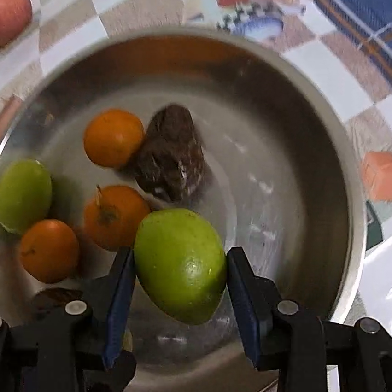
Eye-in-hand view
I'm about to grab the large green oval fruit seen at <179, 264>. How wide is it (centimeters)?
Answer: 3.7 cm
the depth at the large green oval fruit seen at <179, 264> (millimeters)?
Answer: 101 mm
